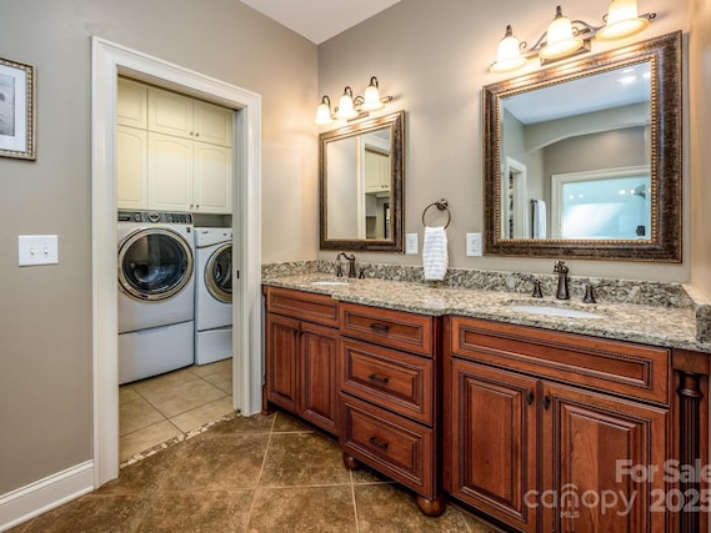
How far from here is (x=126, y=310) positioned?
263cm

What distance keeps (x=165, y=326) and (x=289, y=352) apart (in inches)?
55.9

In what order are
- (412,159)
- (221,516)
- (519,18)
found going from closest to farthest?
(221,516) < (519,18) < (412,159)

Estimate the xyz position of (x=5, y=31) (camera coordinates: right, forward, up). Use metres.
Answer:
(-1.34, 1.30, 0.90)

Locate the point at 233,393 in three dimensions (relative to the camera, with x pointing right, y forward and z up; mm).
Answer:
(-846, 2394, -876)

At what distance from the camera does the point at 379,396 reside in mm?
1560

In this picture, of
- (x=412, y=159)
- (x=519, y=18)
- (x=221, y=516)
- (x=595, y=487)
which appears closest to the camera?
(x=595, y=487)

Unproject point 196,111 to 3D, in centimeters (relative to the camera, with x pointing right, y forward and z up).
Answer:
(-142, 309, 138)

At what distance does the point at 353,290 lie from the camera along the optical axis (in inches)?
71.3

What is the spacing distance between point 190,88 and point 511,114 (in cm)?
169

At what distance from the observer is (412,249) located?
2135 millimetres

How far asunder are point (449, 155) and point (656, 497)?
1.61m

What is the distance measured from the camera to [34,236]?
54.7 inches

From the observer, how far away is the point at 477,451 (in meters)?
1.33

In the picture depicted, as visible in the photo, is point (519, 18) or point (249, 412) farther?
point (249, 412)

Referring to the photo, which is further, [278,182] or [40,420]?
[278,182]

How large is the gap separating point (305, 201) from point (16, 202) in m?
1.57

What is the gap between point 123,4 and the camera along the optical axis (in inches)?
63.9

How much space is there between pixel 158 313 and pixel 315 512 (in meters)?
2.07

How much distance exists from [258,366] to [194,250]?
53.2 inches

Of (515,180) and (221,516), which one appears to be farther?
(515,180)

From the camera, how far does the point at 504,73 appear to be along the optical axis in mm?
1760

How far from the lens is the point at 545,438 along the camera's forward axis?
3.85ft
